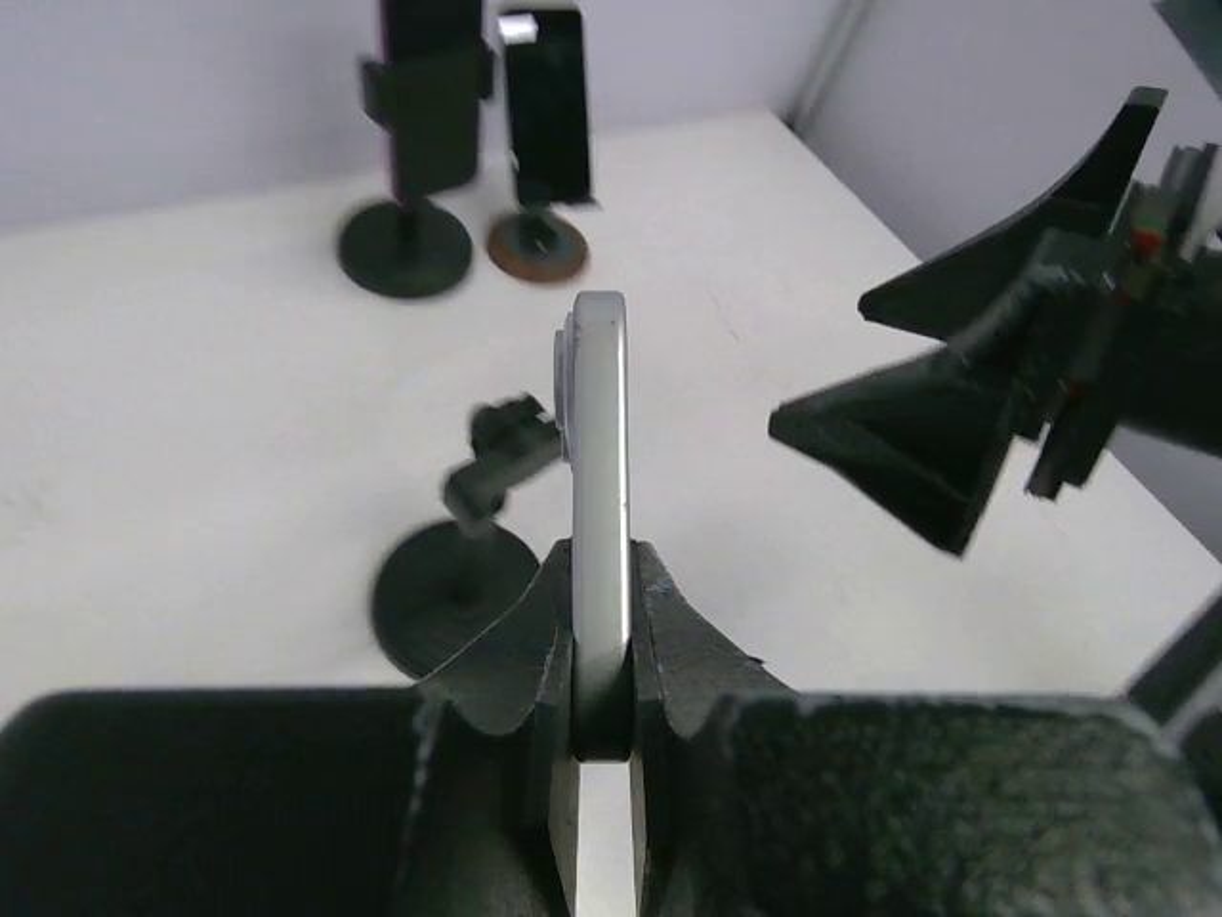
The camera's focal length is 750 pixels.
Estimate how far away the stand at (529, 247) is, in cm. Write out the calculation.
Real span ≈ 8.9 cm
Edges: (487, 247), (587, 247)
Span in pixels = 587 - 487 = 100 px
Distance from the camera = focal length × real span / span in pixels = 750 × 8.9 / 100 = 66.8 cm
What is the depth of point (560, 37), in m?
0.559
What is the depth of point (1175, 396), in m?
0.205
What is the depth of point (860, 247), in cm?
80.4
